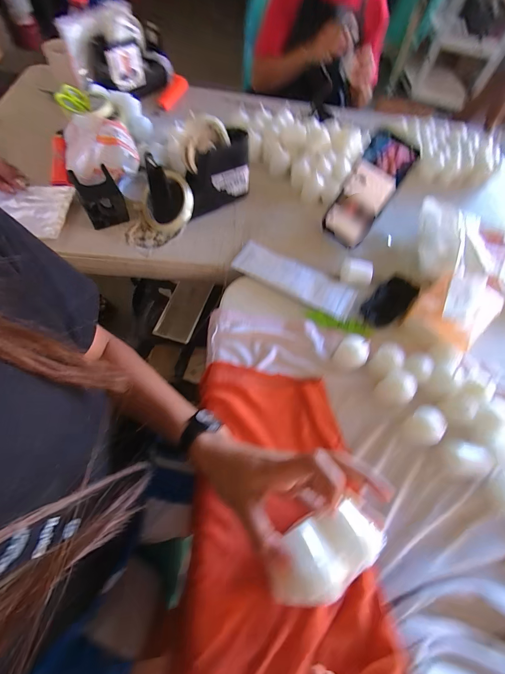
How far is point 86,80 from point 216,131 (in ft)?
1.381

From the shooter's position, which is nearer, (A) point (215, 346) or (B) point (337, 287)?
(A) point (215, 346)

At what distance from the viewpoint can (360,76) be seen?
0.844m

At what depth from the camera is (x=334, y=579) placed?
0.691 feet

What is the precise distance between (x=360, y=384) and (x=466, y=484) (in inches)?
6.41

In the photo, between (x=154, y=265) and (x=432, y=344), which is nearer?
(x=432, y=344)

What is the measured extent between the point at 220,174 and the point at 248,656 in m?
0.598

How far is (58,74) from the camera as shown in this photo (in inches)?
24.24

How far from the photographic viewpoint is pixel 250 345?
0.418 meters

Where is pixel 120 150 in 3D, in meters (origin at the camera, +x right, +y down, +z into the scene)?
(-0.226, -0.320, 0.500)

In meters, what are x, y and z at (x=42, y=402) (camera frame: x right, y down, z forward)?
(-0.150, 0.046, 0.207)

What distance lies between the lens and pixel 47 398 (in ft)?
0.693

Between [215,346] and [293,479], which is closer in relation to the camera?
[293,479]

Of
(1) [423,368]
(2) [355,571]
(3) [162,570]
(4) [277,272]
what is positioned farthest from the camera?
(3) [162,570]

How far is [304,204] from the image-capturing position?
578 millimetres

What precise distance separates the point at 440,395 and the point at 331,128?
1.958ft

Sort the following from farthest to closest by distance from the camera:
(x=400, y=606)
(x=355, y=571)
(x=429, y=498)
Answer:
(x=429, y=498), (x=400, y=606), (x=355, y=571)

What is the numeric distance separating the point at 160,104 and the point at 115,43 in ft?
0.398

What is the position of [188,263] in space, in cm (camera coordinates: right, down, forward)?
(-10.6, -12.1, 48.3)

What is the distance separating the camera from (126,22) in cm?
59.8

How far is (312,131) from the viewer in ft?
2.046

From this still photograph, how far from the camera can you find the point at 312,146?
0.601 meters

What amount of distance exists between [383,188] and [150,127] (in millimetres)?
489
